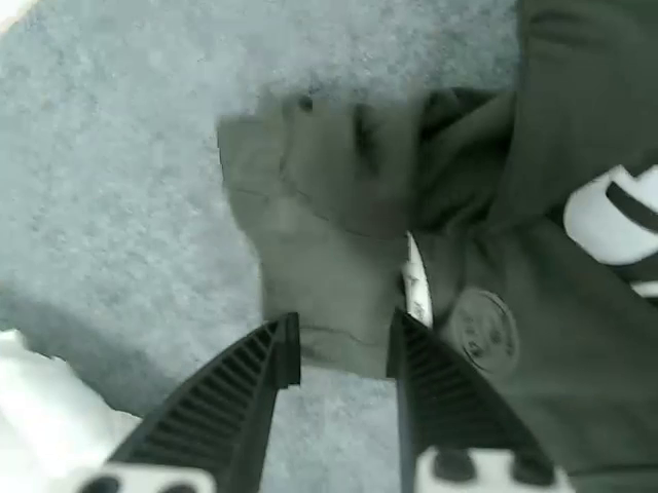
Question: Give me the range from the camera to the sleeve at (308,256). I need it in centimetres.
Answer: roughly 20cm

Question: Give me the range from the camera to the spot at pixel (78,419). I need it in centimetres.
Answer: roughly 23cm

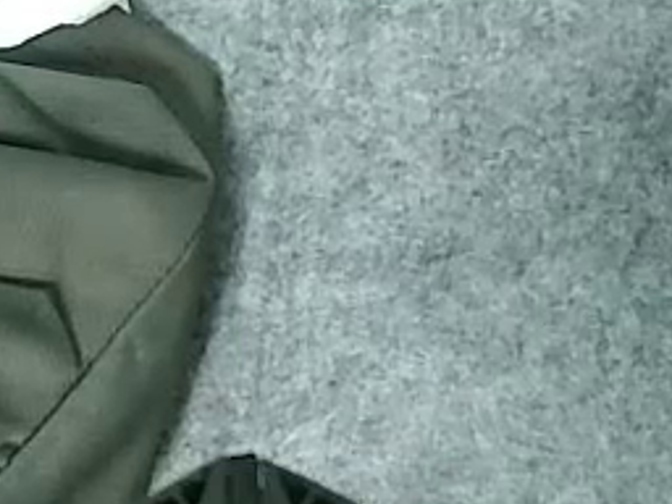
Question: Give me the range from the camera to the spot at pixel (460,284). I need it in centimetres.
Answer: roughly 24cm

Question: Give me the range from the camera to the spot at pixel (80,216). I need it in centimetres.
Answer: roughly 23cm

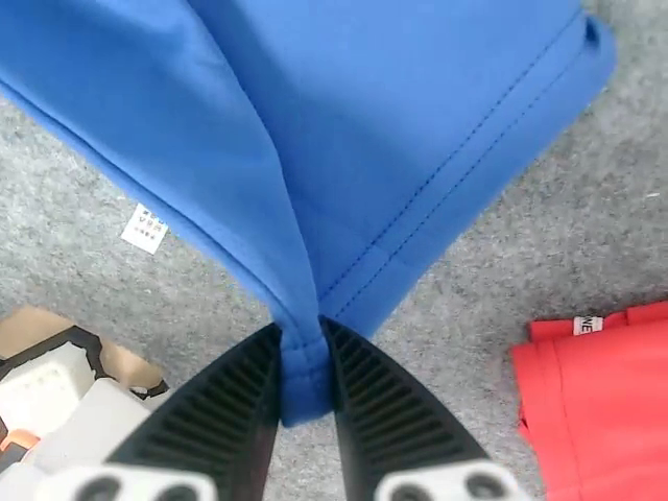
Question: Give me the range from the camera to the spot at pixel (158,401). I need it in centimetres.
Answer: roughly 24cm

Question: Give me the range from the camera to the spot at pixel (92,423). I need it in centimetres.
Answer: roughly 20cm

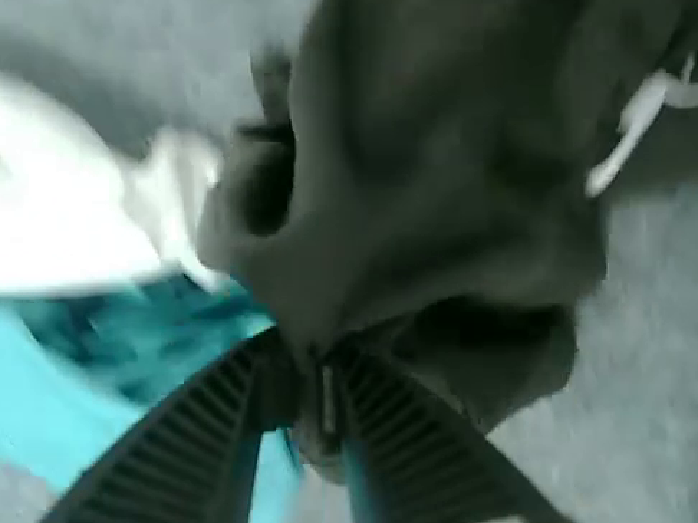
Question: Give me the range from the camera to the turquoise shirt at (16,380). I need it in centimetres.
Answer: roughly 26cm

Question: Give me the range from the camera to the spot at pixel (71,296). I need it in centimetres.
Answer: roughly 27cm

